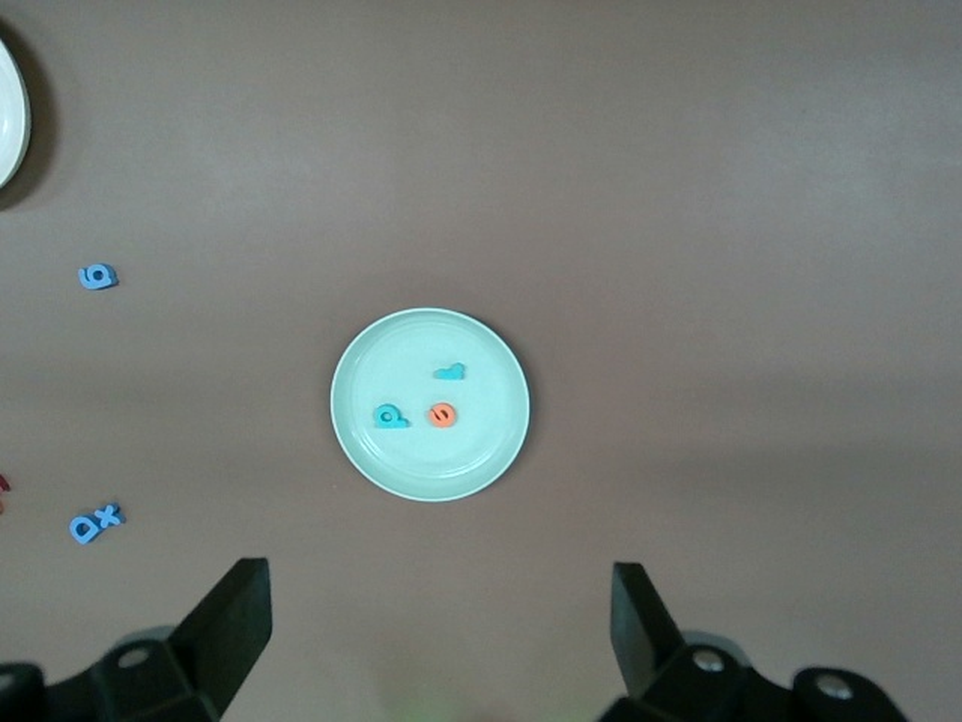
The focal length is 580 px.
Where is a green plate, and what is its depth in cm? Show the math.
Position in the image: (483, 439)
Edges: (336, 373), (525, 436)
Span in pixels = √((525 - 336)² + (436 - 373)²) = 199 px
Physical span ≈ 19.9 cm
Distance = focal length · physical span / span in pixels = 580 · 19.9 / 199 = 58.0 cm
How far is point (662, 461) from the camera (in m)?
0.595
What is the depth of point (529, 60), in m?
0.530
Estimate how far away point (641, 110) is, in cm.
53.1
